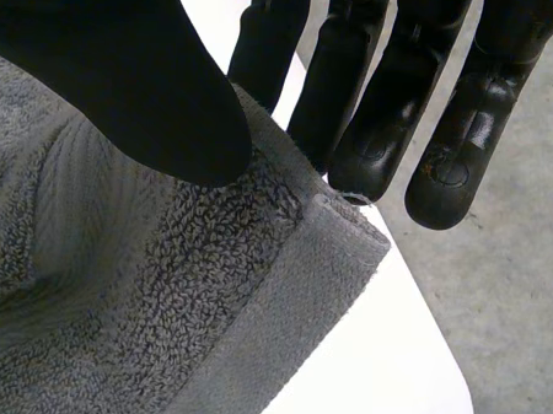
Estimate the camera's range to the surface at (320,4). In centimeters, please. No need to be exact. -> 66 centimeters
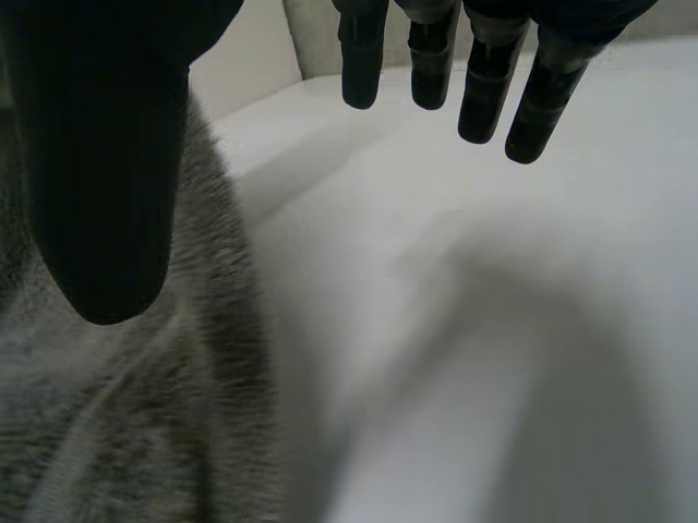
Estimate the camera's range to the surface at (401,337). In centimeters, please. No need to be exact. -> 21 centimeters
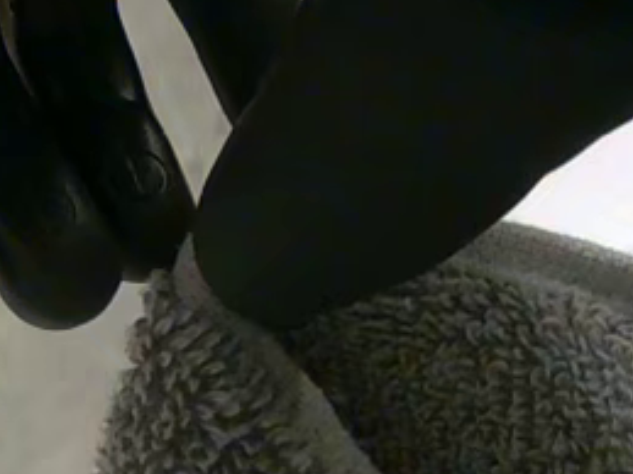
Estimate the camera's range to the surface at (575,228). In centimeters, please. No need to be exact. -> 69 centimeters
